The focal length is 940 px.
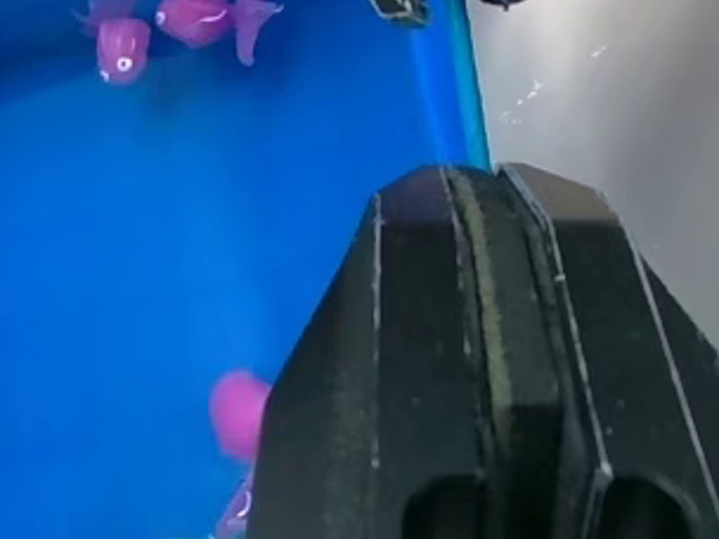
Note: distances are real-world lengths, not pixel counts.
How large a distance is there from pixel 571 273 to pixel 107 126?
22.5 cm

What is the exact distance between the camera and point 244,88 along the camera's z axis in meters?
0.261

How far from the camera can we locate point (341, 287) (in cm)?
6.9

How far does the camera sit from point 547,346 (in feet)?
0.205

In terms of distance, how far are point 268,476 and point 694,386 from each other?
29mm

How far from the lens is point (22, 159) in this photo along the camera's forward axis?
276 millimetres

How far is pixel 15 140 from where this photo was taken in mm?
279

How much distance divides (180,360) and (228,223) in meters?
0.037

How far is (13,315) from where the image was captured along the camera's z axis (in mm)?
257

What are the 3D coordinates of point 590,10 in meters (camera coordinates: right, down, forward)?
(0.066, -0.074, 0.260)

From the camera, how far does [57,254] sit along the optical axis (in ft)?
0.838

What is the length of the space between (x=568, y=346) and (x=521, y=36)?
21.2 centimetres

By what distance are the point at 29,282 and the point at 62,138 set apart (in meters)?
0.045

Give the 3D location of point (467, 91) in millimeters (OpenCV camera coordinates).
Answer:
(20, -33, 169)

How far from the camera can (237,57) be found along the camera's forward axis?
269 mm

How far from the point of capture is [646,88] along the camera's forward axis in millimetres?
244

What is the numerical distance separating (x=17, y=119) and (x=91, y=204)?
0.046 metres

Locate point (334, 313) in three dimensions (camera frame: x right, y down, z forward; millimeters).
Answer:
(-2, 3, 67)
